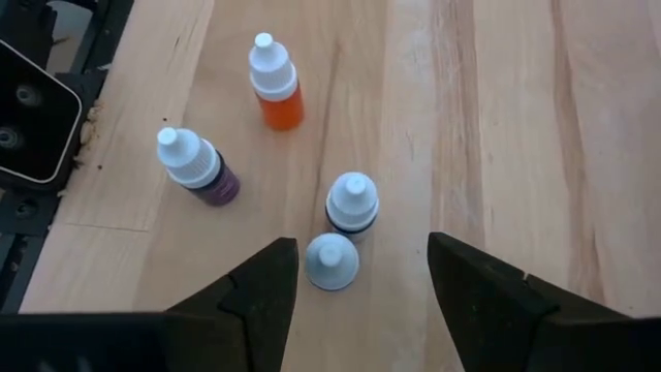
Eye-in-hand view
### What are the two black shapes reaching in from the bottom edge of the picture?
They are the fingers of the gripper.

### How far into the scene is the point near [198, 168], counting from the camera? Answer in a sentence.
The camera is 11.4 centimetres from the point near [198, 168].

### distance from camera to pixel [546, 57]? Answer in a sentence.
It's 17.0 centimetres away.

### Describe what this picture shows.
Black gripper fingers reach over a light wooden surface where several small white-capped bottles stand, with part of a black device at the left edge.

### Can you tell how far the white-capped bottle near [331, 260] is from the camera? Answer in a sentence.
I'd estimate 10.5 centimetres.

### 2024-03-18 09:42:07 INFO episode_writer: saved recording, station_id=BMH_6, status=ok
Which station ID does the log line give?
BMH_6

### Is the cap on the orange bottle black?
No, its cap is white.

